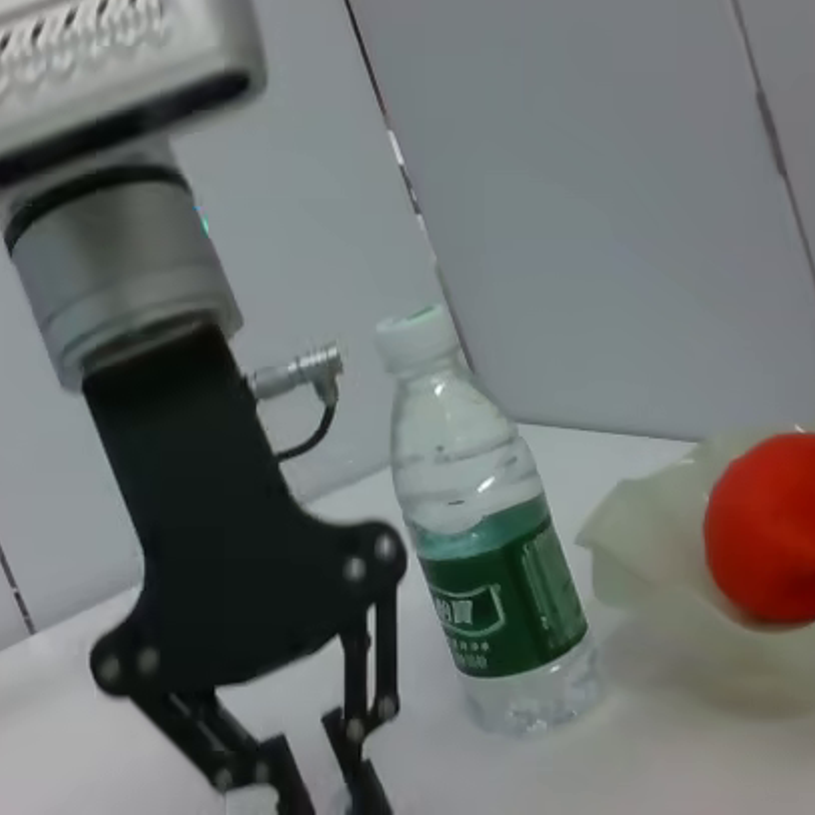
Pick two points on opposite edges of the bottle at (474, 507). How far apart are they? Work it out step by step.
Real span ≈ 17.6 cm
Edge pixels: (412, 318), (547, 727)
Apparent span = √((547 − 412)² + (727 − 318)²) = 431 px
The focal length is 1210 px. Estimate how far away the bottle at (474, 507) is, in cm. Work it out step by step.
Depth = focal length × real span / apparent span = 1210 × 17.6 / 431 = 49.4 cm
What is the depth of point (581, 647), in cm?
50.2
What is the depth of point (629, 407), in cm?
84.3
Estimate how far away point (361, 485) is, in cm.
95.6
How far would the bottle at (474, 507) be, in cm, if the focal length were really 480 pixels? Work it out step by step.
Depth = focal length × real span / apparent span = 480 × 17.6 / 431 = 19.6 cm
